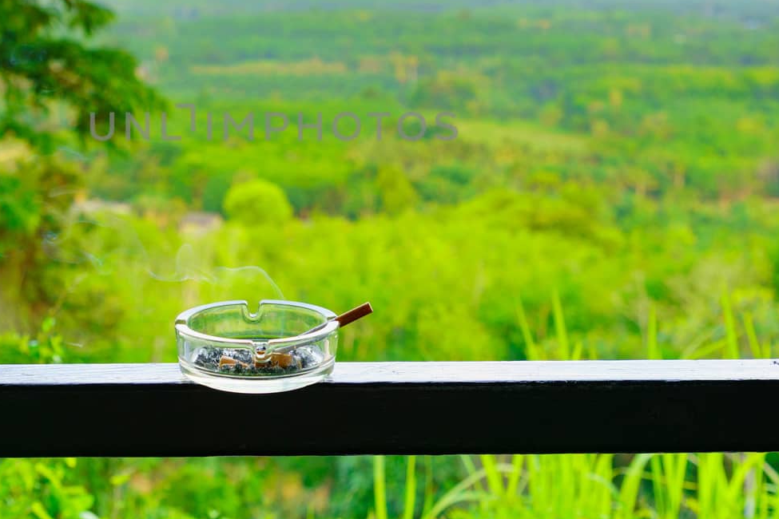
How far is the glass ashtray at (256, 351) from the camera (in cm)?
76.7
